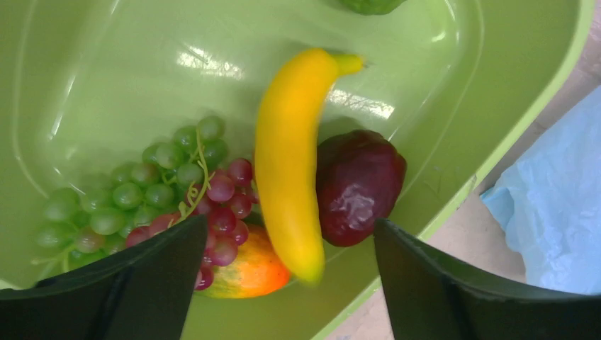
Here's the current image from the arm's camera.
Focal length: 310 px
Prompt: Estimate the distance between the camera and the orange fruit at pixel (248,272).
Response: roughly 22.6 cm

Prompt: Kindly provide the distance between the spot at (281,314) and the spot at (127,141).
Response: roughly 18.8 cm

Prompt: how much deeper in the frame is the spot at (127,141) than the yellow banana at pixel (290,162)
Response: roughly 4.6 cm

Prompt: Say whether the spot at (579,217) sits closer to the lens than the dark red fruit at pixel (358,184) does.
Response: nope

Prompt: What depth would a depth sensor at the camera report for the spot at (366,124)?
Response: roughly 25.3 cm

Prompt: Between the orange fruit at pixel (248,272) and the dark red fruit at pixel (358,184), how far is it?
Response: roughly 10.5 cm

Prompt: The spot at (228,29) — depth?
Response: roughly 21.5 cm

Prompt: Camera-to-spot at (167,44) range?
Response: roughly 21.3 cm

